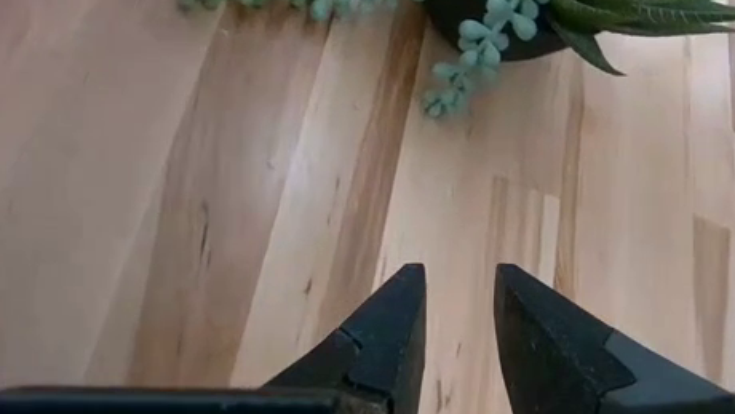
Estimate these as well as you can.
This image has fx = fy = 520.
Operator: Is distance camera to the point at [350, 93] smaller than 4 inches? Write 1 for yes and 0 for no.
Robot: 0
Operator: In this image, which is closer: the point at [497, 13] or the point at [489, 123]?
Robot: The point at [497, 13]
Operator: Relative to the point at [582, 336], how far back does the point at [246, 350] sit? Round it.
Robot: 5 inches
